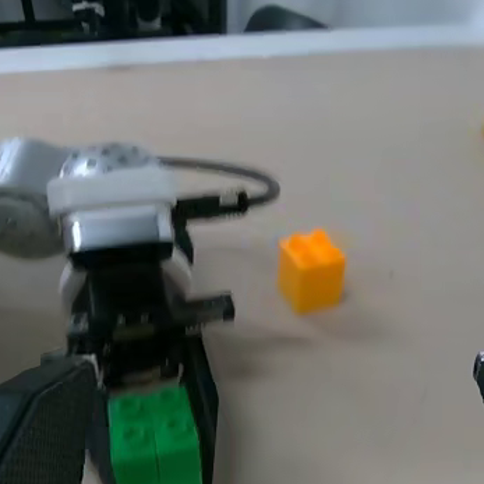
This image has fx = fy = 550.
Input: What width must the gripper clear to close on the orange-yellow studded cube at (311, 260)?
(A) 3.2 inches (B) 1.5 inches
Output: (B) 1.5 inches
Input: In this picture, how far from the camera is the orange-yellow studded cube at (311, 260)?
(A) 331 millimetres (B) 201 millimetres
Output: (A) 331 millimetres
